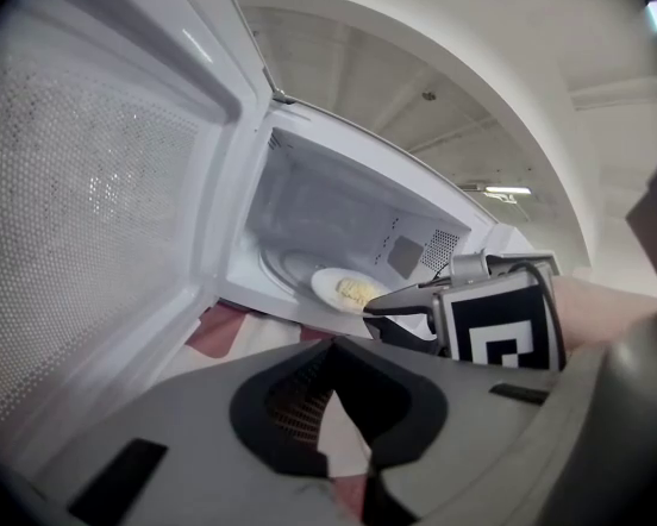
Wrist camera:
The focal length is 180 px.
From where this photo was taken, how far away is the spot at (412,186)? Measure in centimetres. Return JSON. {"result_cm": 17.5}
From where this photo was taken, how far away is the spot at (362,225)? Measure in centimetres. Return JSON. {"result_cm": 44.6}
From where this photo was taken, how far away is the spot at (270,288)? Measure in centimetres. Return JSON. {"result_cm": 22.5}
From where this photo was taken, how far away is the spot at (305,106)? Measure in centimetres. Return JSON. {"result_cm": 13.5}
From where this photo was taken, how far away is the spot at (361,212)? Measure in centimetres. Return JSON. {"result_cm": 43.3}
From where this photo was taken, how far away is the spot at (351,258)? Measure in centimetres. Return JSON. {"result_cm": 47.3}
